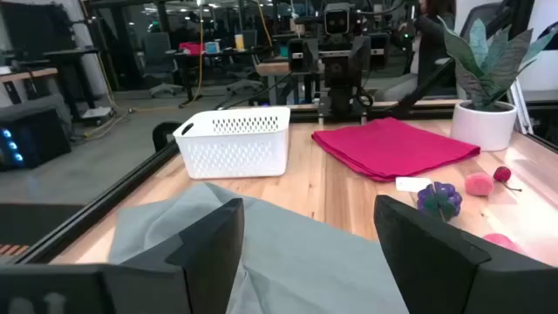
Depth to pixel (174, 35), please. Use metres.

4.5 m.

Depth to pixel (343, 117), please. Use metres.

0.7 m.

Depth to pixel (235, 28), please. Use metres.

4.2 m.

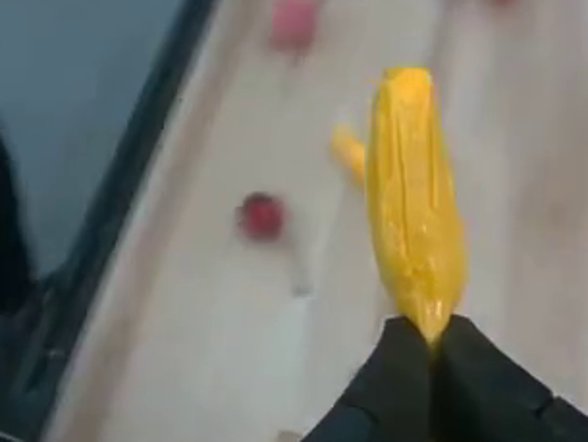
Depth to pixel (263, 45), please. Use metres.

0.4 m.

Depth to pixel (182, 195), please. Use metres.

0.3 m.

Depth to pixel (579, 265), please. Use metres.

0.3 m.

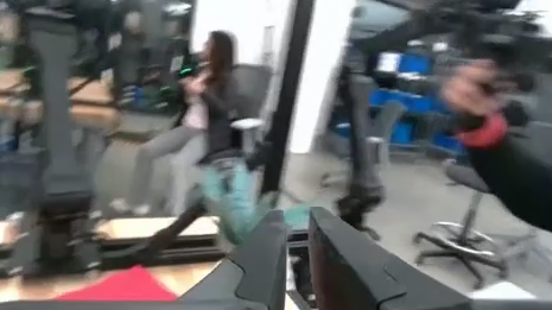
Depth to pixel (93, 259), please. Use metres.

0.6 m.

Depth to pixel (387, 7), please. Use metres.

5.6 m.

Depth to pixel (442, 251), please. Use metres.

2.9 m.

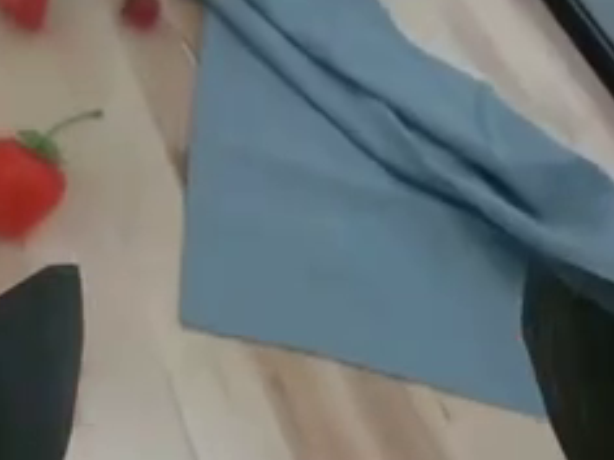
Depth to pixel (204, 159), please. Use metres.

0.5 m.

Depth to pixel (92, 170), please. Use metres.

0.4 m.

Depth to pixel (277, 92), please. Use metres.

0.5 m.

